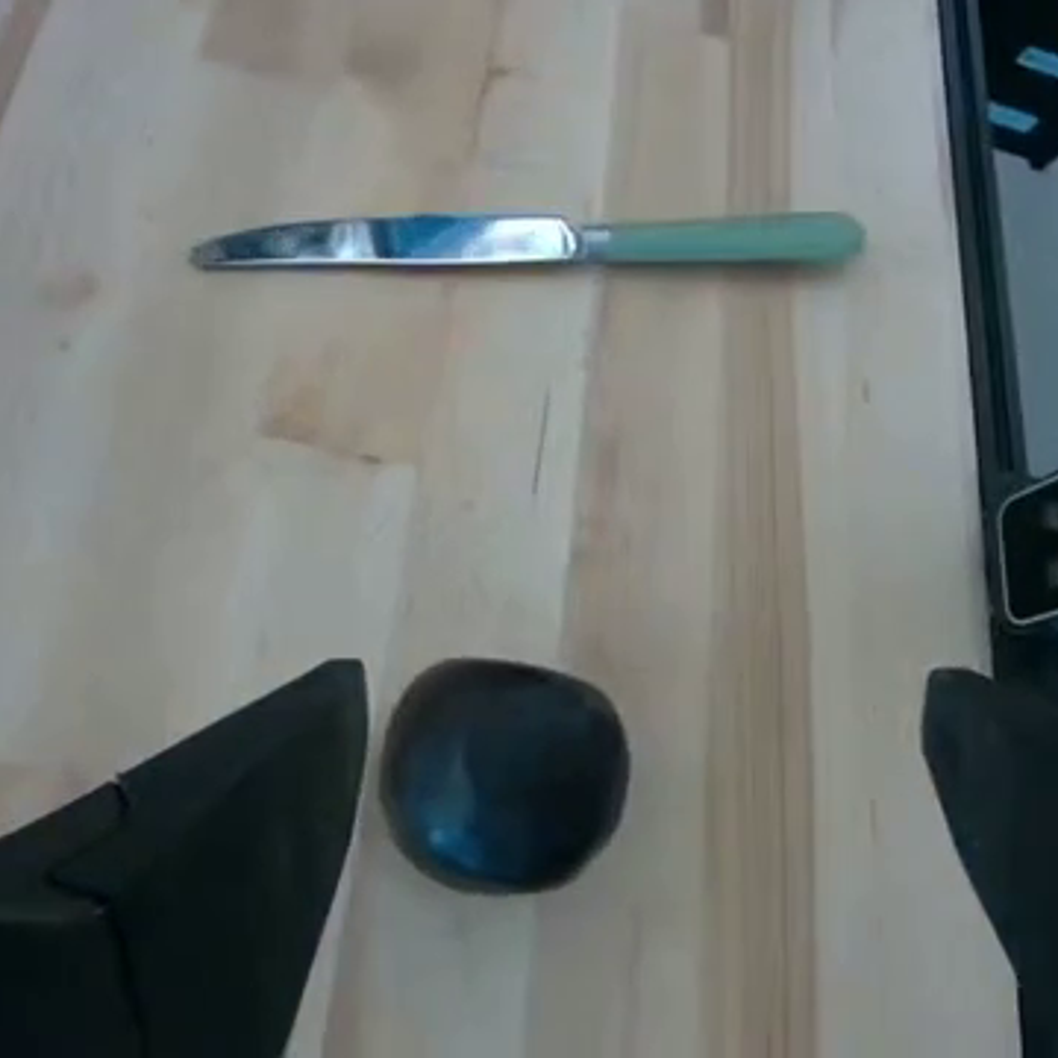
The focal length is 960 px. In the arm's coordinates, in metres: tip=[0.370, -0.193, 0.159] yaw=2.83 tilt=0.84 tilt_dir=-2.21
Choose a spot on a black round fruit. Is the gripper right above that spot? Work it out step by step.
Black round fruit: pixel (506, 771)
Spot straight below the gripper: (449, 825)
Error right in the image: about 0.010 m
Error up in the image: about 0.011 m
Image right, in the arm's axes = (cos(yaw), sin(yaw)) = (cos(2.83), sin(2.83)) = (-0.952, 0.307)
Image up, in the arm's axes = (-sin(yaw), cos(yaw)) = (-0.307, -0.952)
Move = error right * image right + error up * image up = 0.010 * (-0.952, 0.307) + 0.011 * (-0.307, -0.952) = (-0.013, -0.007) m
Target = tip + move = (0.370, -0.193) + (-0.013, -0.007) = (0.357, -0.200) m
Length of the move = sqrt((-0.013)^2 + (-0.007)^2) = 0.015 m
Lined up (within 0.02 m)? 0.015 < 0.02, so yes
